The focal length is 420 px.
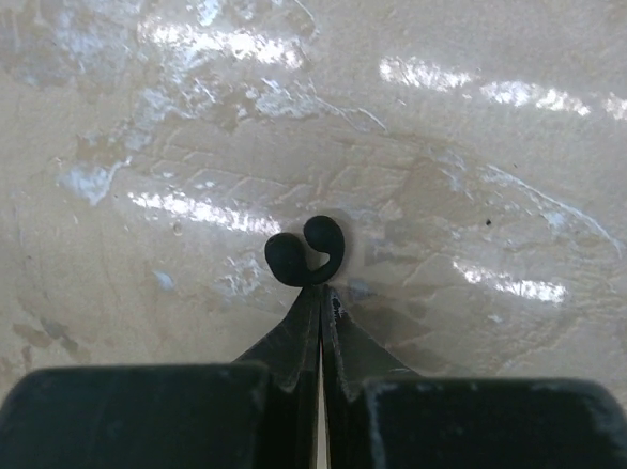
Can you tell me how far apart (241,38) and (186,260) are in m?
0.080

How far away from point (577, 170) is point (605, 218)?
17 mm

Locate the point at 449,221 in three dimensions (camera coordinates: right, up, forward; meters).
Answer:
(0.045, 0.004, 0.136)

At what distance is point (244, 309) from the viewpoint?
6.28 inches

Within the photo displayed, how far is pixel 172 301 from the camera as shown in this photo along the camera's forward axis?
16.6 cm

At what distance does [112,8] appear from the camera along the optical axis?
0.145 metres

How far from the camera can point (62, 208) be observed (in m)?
0.167

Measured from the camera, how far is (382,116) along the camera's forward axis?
0.134 meters

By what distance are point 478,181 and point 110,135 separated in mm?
130

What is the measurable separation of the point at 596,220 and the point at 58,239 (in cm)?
19.5

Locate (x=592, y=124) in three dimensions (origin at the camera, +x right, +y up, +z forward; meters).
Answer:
(0.082, 0.032, 0.121)

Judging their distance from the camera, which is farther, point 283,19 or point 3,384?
point 3,384

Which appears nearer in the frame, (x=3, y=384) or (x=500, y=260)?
(x=500, y=260)

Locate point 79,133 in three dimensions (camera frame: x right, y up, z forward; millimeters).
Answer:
(-87, 38, 158)

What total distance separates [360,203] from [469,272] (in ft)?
0.142

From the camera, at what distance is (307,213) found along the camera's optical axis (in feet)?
0.479

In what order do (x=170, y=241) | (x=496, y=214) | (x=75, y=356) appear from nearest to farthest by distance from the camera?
(x=496, y=214) → (x=170, y=241) → (x=75, y=356)

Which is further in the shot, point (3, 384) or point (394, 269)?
point (3, 384)

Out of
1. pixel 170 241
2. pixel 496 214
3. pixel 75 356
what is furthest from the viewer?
pixel 75 356

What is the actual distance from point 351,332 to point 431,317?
5.7 cm

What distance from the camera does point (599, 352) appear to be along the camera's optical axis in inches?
5.29

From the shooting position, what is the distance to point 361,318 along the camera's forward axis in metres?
0.150

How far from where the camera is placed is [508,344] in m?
0.141
